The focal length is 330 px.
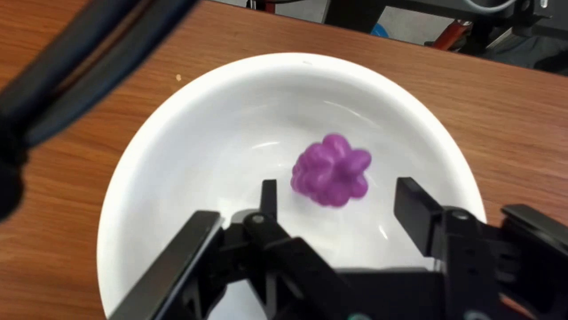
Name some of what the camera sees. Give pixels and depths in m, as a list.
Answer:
- grapes (330, 171): 0.197 m

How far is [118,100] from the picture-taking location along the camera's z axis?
0.854 ft

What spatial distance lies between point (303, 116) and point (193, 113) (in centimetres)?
7.2

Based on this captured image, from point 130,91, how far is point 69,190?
0.089 meters

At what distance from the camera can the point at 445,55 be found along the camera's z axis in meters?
0.274

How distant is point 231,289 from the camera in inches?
8.91

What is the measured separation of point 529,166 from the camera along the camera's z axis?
0.857 feet

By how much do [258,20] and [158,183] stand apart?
0.160 meters

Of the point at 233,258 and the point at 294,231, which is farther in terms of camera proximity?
the point at 294,231

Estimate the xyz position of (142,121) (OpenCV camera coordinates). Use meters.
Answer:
(-0.113, -0.032, 0.258)

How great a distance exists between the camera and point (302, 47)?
0.889 ft

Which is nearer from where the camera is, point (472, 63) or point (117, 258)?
point (117, 258)

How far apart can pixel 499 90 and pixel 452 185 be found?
0.138m

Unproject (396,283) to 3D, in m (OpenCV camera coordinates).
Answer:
(0.031, 0.034, 0.091)

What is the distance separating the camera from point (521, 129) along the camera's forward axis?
0.266 m

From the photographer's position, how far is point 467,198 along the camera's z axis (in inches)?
7.15

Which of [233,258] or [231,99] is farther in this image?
[231,99]

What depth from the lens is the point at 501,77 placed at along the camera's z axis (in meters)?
0.272
